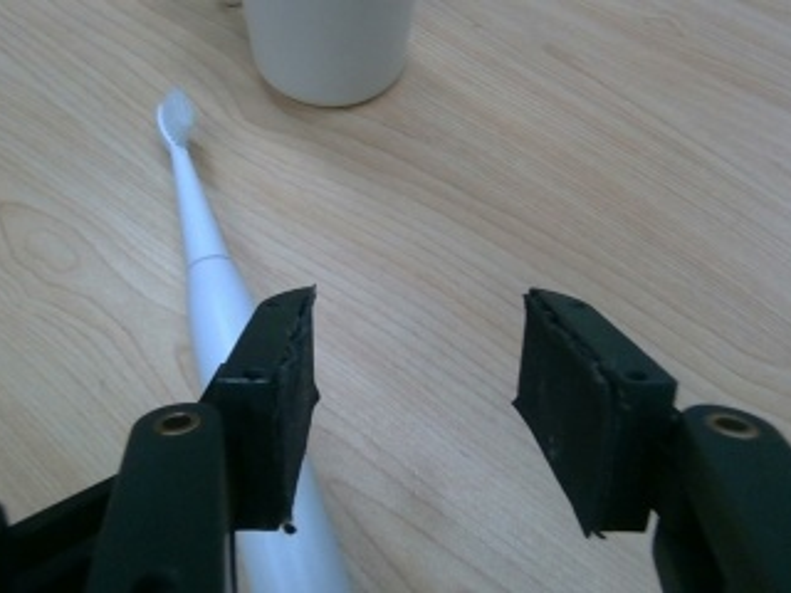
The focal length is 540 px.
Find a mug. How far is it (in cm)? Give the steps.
Location: (327, 43)
Endpoints: (253, 53), (404, 53)
Size in the image = 404 − 253 = 151 px
Real size ≈ 6.4 cm
Distance = focal length × real size / size in the image = 540 × 6.4 / 151 = 22.9 cm
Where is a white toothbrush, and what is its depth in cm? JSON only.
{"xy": [295, 562], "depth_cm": 14.5}
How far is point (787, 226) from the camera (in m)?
0.22
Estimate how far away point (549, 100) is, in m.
0.25
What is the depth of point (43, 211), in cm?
20.7
